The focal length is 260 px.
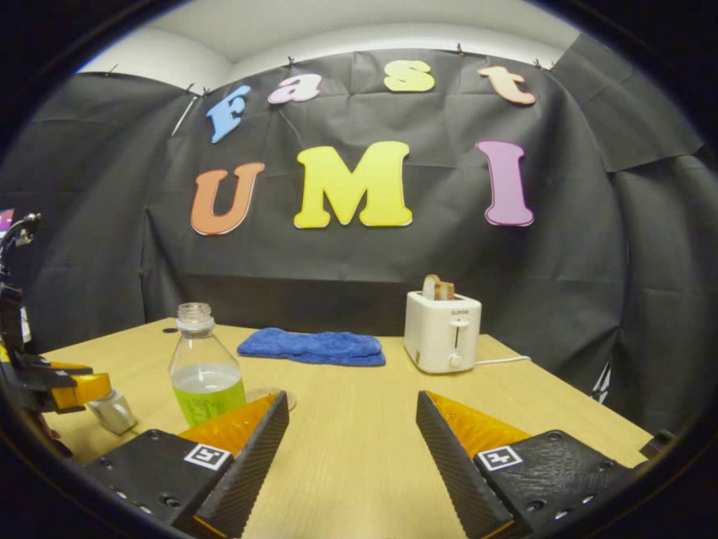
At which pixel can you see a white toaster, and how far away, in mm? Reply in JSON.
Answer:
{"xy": [443, 330], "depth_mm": 438}

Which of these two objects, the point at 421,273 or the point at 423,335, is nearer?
the point at 423,335

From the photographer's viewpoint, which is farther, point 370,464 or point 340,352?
point 340,352

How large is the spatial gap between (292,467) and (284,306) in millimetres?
594

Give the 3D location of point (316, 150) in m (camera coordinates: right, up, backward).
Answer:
(-0.147, 0.471, -0.798)

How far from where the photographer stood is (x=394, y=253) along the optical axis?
0.692 metres

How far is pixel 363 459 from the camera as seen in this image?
21.5 centimetres

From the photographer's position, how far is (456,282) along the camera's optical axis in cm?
65.0

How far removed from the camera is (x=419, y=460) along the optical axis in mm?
207

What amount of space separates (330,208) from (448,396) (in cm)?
64.1

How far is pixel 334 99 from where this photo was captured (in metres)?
0.839

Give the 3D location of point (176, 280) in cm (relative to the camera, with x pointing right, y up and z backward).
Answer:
(-74.6, -3.9, -86.1)

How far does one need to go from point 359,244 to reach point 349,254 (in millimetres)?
43

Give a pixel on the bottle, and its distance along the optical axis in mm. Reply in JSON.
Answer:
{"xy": [204, 376], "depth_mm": 146}

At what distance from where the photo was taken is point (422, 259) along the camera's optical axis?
669 mm

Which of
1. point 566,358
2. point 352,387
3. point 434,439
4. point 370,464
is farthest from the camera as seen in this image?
point 566,358

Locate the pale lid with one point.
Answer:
(114,412)

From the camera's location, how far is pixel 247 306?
0.784 meters

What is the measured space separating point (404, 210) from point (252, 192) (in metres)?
0.538

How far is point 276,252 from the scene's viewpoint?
30.33 inches
